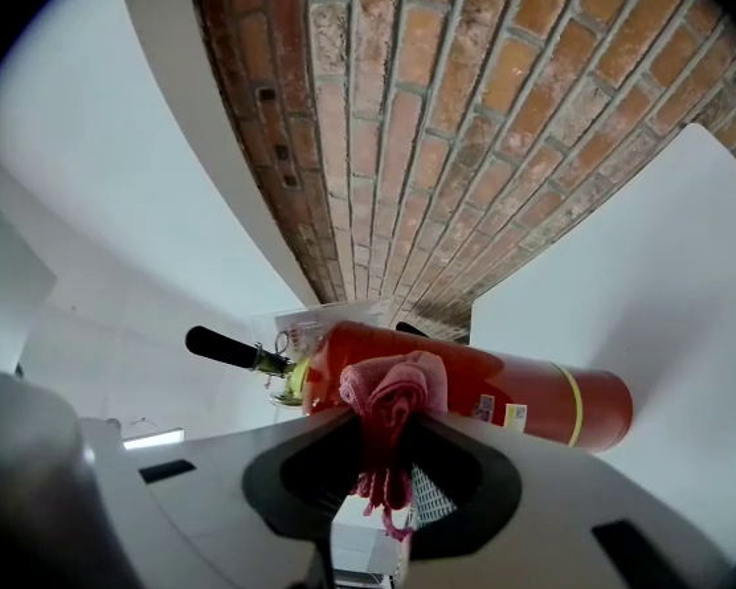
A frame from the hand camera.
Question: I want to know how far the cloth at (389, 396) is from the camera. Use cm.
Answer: 9.5 centimeters

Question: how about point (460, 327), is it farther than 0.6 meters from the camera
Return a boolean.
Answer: true

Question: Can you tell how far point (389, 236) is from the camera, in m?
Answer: 0.541 meters

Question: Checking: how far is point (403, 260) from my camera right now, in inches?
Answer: 24.8 inches

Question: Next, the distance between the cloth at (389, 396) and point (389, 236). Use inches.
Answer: 19.5 inches

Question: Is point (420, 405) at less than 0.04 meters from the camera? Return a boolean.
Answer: false

